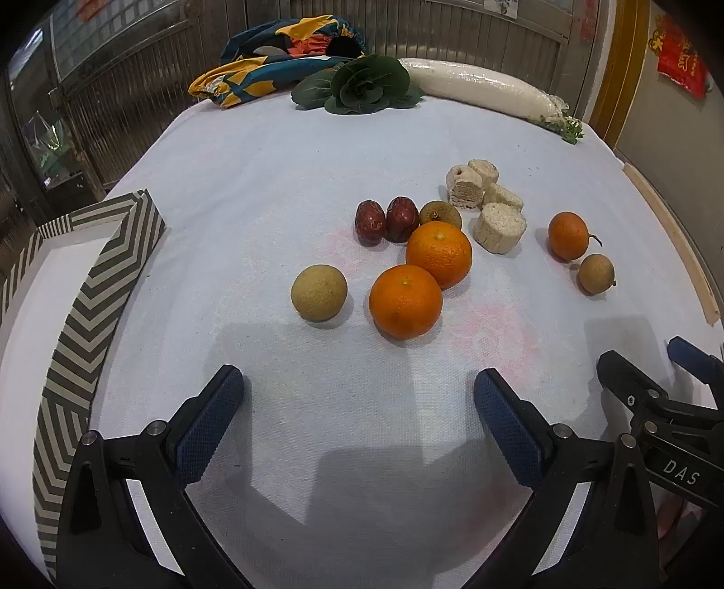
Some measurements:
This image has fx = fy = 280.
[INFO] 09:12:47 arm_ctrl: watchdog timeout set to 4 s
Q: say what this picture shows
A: A wide-angle view over black gripper jaws shows fruit and other food laid out on a white-covered table, with vegetables and a colourful cloth at the far end.
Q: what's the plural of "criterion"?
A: The plural of "criterion" is "criteria".
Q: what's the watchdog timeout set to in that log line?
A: 4 s
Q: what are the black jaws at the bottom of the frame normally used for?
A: They're used to grip and pick up objects.
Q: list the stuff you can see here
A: There are orange citrus fruits, small round brown fruits, dark red dates, off-white chunks, a leafy green vegetable, a long white radish-like vegetable, a patterned cloth, a striped-edge tray and black gripper jaws.
Q: Depth estimate for the white cloth located at <271, 181>, please.
A: Around 197 millimetres
Q: what depth is point <584, 363> at
A: Around 114 millimetres
Q: Straight-line distance, the white cloth located at <271, 181> to point <373, 336>?
A: Around 149 millimetres
